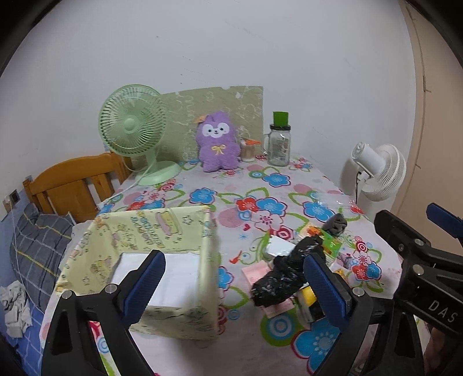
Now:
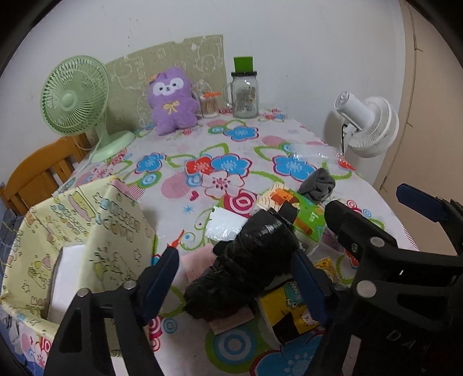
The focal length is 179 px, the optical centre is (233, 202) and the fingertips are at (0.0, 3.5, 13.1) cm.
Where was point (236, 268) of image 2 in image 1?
[291, 271]
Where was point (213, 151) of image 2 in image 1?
[256, 194]
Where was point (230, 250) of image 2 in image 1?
[287, 260]
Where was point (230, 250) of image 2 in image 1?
[286, 260]
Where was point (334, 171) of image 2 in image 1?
[347, 215]
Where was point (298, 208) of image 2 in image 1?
[323, 238]
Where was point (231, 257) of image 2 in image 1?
[288, 264]
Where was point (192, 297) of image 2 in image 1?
[259, 291]
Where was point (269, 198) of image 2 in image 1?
[306, 231]
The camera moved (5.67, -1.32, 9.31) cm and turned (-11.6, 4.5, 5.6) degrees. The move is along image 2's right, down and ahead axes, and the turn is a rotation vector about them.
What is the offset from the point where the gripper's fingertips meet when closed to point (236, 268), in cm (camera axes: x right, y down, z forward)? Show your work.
In image 1: (291, 271)
Lens distortion: too large to triangulate
Depth by eye ~ 12.5 cm
Right of the camera ~ 0.2 cm
Down from the camera ~ 4.9 cm
Offset = (right, down, depth) - fingertips = (0.2, 4.9, 12.5) - (0.0, 3.5, 13.1) = (0.2, 1.4, -0.6) cm
Between the fingers? maybe
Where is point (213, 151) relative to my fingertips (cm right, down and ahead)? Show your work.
In image 1: (256, 194)
Lens distortion: small
With the camera's turn undone = (256, 194) rotated by (11.6, -4.5, -5.6) degrees = (240, 155)
Parallax in x = 240 - 213 = 27 px
Pixels from centre = 240 - 233 = 7 px
Depth = (focal length * move right - pixels from centre * move ahead) / parallax = (179 * 5.67 - 7 * 9.31) / 27 = (1014.93 - 65.17) / 27 = 949.76 / 27 = 35.2 cm
Right of the camera ~ -3.9 cm
Down from the camera ~ -10.3 cm
Offset = (right, down, depth) - fingertips = (-3.9, -10.3, 35.2) - (0.0, 3.5, 13.1) = (-3.9, -13.8, 22.1) cm
Between the fingers? no
